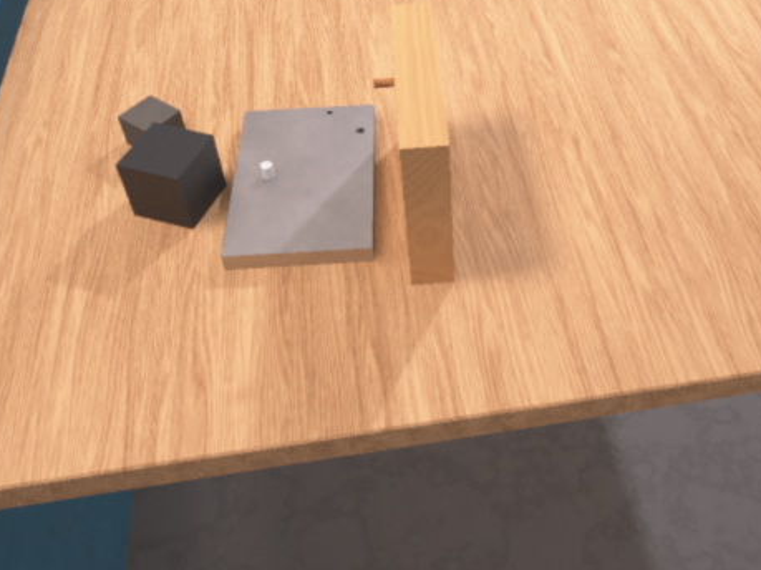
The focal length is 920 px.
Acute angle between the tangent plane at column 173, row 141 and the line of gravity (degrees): 90°
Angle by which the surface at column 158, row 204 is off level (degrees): 90°
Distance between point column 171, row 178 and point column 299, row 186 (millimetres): 116 mm
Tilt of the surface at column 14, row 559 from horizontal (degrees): 90°
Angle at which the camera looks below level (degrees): 49°
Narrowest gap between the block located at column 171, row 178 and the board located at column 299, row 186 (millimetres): 11 mm
